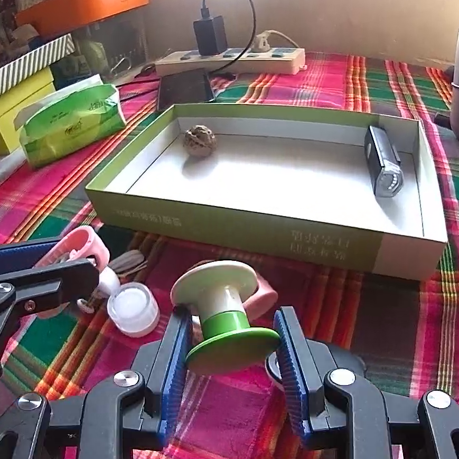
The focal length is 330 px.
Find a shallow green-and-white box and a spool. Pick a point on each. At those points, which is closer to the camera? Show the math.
Shallow green-and-white box: pixel (283, 186), depth ≈ 24.8 cm
Spool: pixel (215, 291), depth ≈ 11.5 cm
Depths: 11.5 < 24.8
Closer: spool
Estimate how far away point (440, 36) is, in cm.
41.4
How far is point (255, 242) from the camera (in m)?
0.196
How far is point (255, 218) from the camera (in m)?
0.181
